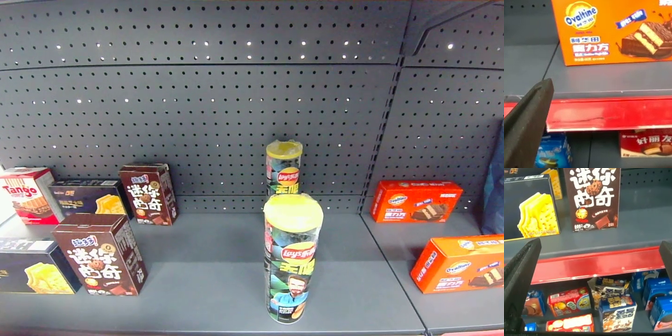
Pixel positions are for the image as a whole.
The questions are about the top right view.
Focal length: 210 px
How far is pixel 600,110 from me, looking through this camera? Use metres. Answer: Somewhere near 0.262 metres.
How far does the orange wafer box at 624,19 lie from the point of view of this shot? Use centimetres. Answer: About 26.6 centimetres from the camera.
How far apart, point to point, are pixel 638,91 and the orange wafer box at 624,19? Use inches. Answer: Roughly 3.7 inches.
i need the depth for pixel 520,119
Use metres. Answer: I'd estimate 0.096 metres.
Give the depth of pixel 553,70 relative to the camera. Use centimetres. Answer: 31.5 centimetres.
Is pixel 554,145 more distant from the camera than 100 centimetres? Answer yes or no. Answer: no
